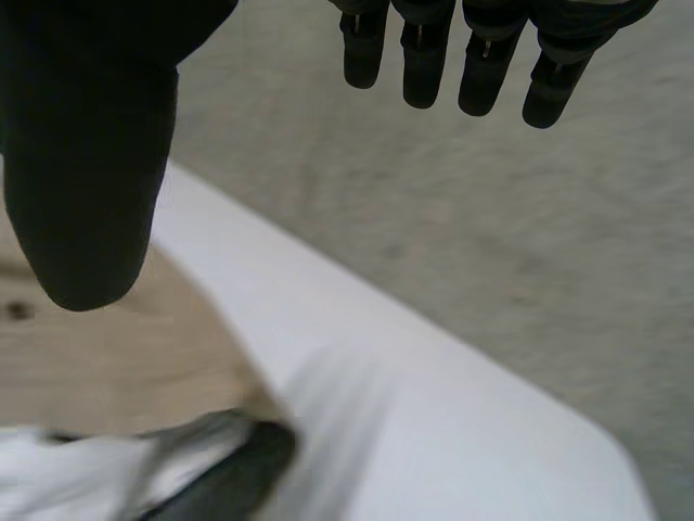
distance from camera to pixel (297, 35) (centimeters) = 66
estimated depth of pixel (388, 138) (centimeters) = 65
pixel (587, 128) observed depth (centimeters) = 56
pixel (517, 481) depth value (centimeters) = 44
